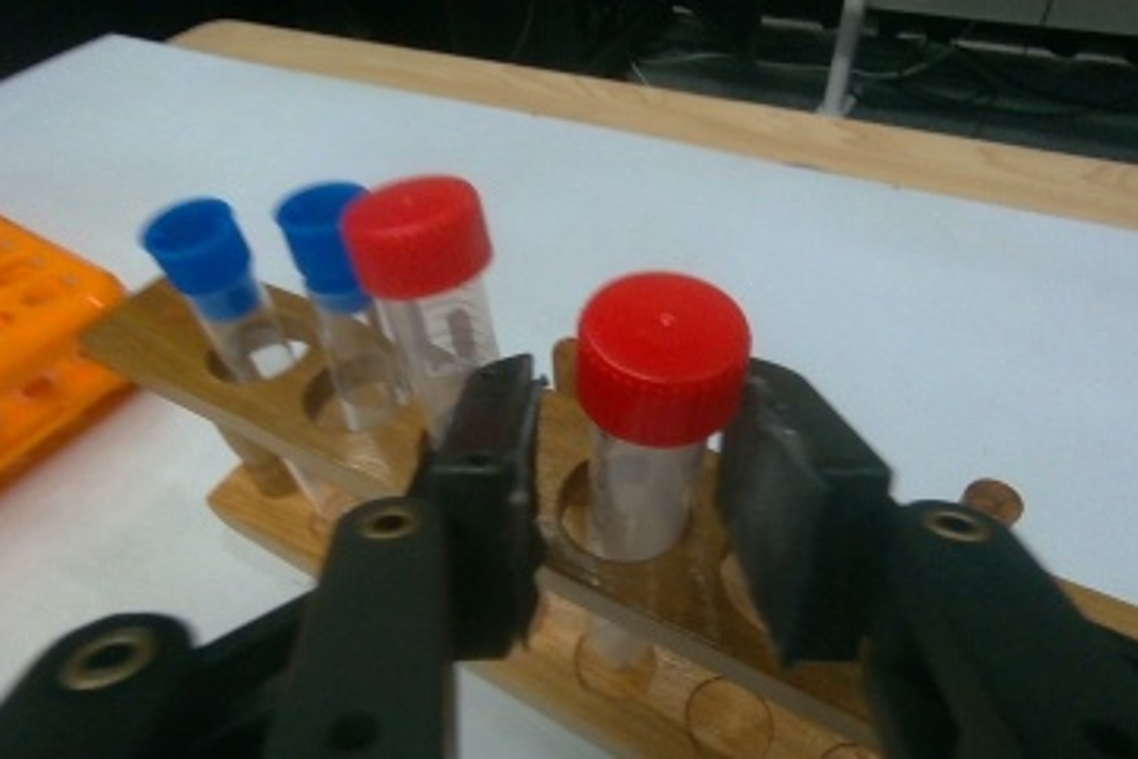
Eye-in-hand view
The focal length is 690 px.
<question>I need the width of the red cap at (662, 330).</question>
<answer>That'd be about 1.8 cm.</answer>
